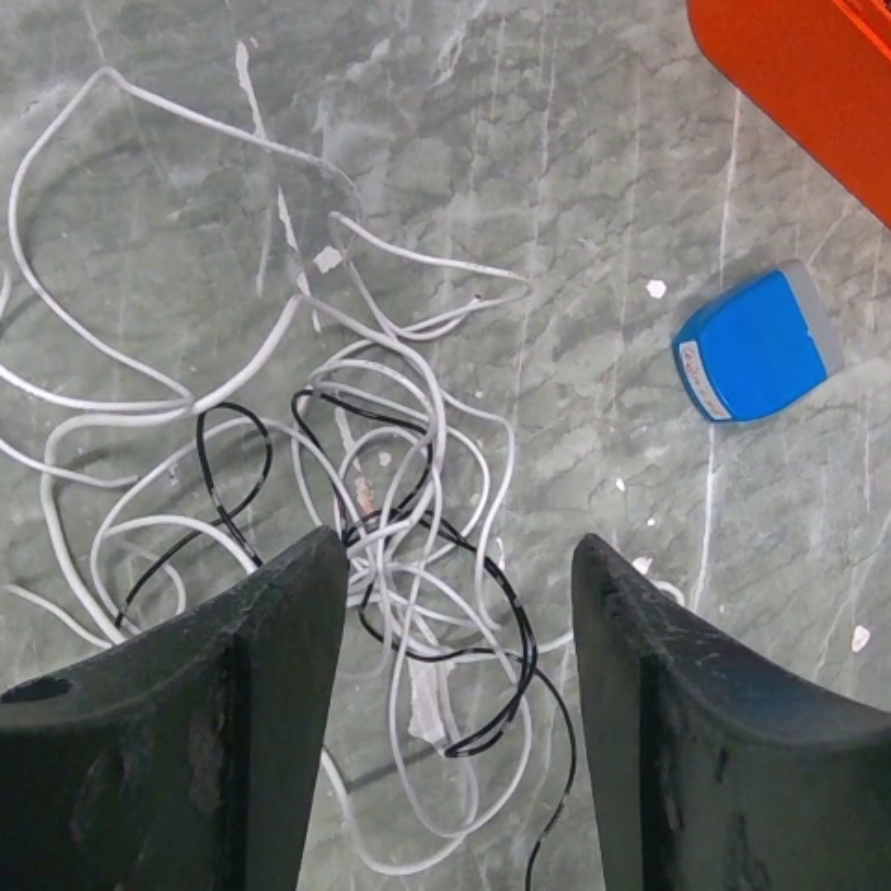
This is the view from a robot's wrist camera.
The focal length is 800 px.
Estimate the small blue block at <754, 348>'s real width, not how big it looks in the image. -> 56 mm
